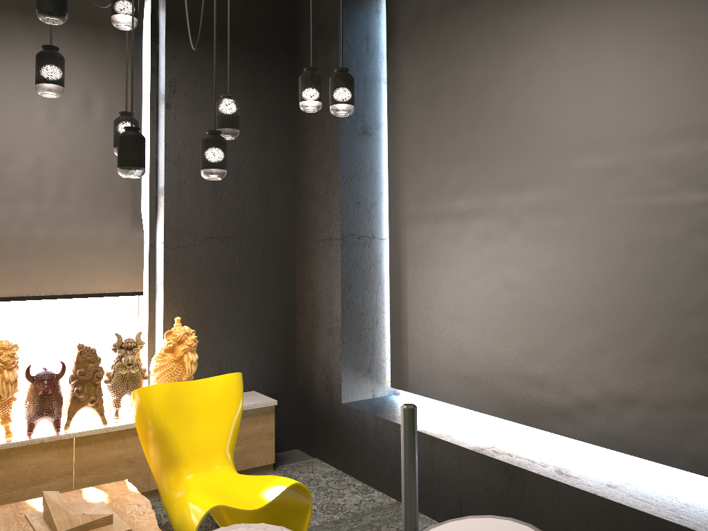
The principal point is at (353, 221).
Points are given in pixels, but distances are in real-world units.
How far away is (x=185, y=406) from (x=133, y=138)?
1.58 meters

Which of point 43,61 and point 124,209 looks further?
point 124,209

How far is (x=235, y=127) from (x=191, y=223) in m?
1.65

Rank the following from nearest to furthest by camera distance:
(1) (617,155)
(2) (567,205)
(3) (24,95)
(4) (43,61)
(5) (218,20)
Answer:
(4) (43,61) < (1) (617,155) < (2) (567,205) < (3) (24,95) < (5) (218,20)

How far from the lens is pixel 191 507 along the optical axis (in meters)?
2.91

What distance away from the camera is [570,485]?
2.88 m

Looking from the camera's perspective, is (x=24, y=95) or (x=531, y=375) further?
(x=24, y=95)

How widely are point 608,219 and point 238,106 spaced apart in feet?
6.68

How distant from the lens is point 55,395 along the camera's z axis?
12.0ft

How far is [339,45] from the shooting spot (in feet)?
15.2

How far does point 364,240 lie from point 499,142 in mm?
1344

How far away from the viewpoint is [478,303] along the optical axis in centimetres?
397

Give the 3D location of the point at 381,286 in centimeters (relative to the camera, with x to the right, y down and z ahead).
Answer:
(21, 51, 475)

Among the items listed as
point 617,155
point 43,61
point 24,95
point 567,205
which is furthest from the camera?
point 24,95

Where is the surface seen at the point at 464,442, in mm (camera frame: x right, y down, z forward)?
(641, 1281, 3533)

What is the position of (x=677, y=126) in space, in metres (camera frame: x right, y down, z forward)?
(1.55, -0.45, 2.92)

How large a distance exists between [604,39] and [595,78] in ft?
0.68

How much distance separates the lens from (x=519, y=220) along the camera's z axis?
3705mm

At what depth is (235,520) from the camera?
347 cm

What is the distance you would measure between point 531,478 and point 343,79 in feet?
7.17

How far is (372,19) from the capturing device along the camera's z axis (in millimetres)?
4838

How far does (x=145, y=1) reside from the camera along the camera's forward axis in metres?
4.89

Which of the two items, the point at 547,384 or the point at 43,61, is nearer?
the point at 43,61
